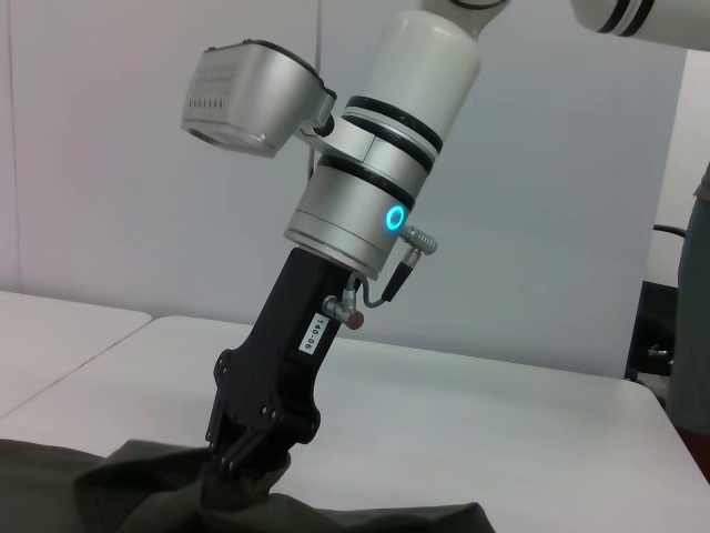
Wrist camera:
Query: How far does the camera sit from the white sticker located at <311, 330>?
A: 20.6 centimeters B: 37.5 centimeters C: 11.3 centimeters
Result: B
Query: Quick sanity check: the spot at <553, 26> more than 100 centimeters out from the camera?
A: No B: Yes
Result: A
Query: What distance is the spot at <399, 157> from the camera at?
A: 18.4 centimeters B: 37.0 centimeters C: 26.1 centimeters
Result: B
